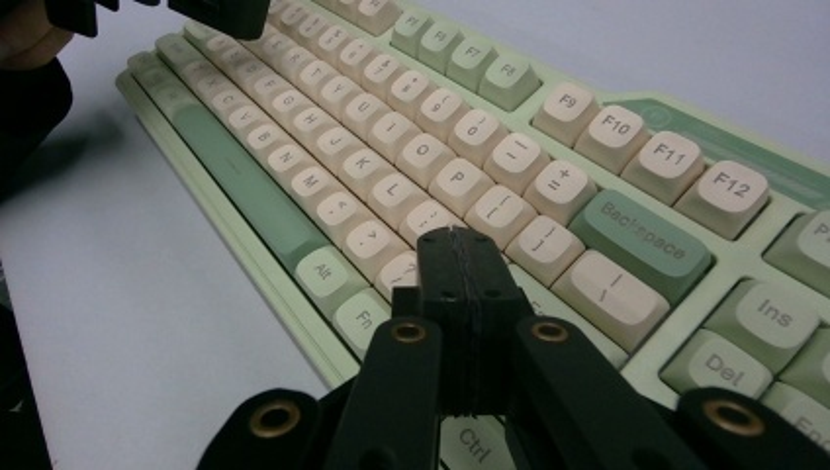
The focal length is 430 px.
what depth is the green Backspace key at About 121 mm.
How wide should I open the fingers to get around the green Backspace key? About 18 mm.
